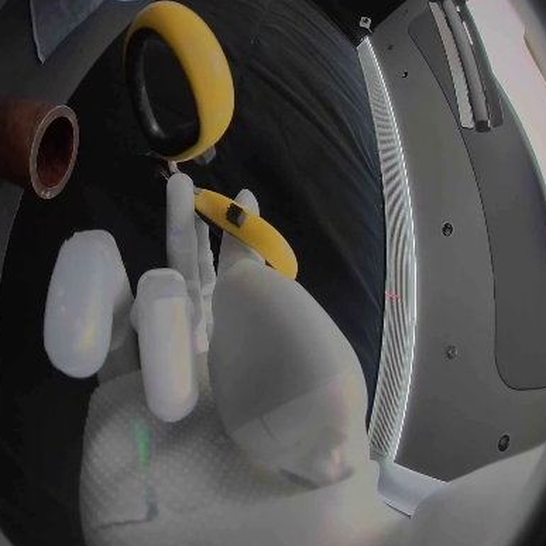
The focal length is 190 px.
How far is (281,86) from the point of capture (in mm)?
902

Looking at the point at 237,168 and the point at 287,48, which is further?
the point at 287,48

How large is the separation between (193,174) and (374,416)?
1547 mm

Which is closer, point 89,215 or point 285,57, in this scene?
point 89,215

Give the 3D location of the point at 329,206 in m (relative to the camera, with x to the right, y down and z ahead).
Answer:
(0.318, -0.289, 1.011)

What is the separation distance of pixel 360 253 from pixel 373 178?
2.091 ft

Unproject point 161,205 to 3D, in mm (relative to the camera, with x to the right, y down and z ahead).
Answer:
(-363, -178, 534)

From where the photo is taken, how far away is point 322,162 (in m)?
1.021

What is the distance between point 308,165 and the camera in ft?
3.107

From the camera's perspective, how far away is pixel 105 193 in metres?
0.427

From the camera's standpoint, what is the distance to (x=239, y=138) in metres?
0.726

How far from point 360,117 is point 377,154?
313 millimetres

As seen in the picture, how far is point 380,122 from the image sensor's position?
1.513 metres

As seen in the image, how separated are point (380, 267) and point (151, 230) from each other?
1.407m

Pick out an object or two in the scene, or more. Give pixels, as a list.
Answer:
- cup [31, 146]

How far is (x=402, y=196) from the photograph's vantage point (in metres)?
1.299

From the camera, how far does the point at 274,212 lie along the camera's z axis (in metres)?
0.799
